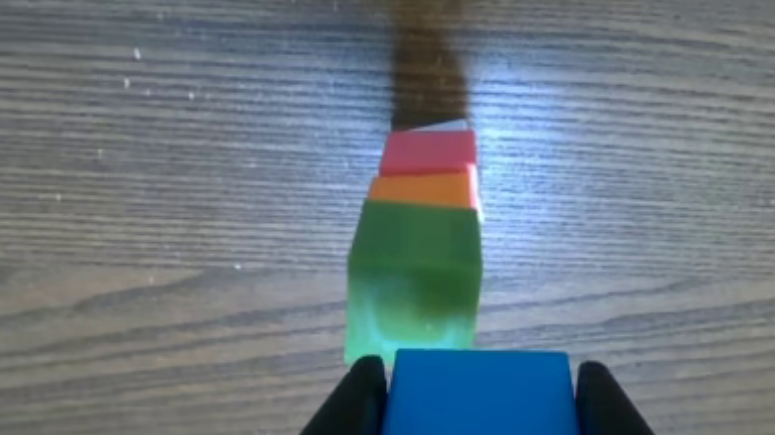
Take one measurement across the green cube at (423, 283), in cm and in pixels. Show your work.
True size ≈ 2.6 cm
Edges: (350, 281), (480, 286)
Apparent size = sqrt((480 - 350)^2 + (286 - 281)^2) = 130 px
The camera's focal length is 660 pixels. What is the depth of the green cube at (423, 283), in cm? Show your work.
Distance from the camera = focal length * true size / apparent size = 660 * 2.6 / 130 = 13.2 cm
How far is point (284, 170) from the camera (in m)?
0.227
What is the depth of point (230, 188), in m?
0.229
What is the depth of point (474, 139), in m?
0.202
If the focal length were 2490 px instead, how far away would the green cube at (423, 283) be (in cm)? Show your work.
Distance from the camera = focal length * true size / apparent size = 2490 * 2.6 / 130 = 49.8 cm
